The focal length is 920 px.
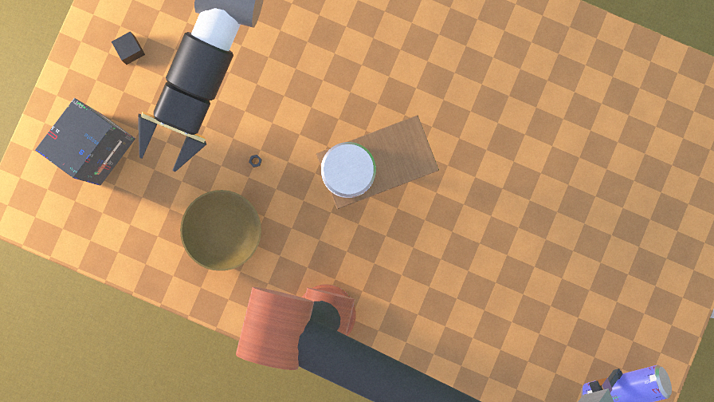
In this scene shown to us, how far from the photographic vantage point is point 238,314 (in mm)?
1557

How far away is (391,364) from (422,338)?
43.1 centimetres

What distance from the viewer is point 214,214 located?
5.122 feet

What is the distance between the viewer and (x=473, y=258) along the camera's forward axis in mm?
1571

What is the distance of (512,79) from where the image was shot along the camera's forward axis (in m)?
1.589

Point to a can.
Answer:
(348, 169)

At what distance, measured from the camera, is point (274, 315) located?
107.3 centimetres

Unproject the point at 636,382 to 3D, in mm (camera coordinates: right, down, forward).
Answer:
(437, 284, 1441)

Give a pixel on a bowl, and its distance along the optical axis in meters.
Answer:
(221, 230), 1.561 meters

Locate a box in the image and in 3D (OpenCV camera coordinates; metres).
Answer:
(84,143), at (-0.415, -0.087, 1.406)

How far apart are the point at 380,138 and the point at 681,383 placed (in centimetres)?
66.7

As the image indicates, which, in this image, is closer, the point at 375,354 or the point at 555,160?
the point at 375,354

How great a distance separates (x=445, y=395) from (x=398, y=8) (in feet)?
2.378

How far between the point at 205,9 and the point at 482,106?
0.566 meters

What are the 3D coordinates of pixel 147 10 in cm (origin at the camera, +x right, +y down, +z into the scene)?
(-36.0, -32.7, 158.3)

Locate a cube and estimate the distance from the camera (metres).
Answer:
[127,48], 1.542 metres

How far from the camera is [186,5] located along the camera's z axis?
158.5cm

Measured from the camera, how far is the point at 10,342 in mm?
2200

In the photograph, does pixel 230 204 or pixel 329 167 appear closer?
pixel 329 167

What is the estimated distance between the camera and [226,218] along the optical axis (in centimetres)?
156.2
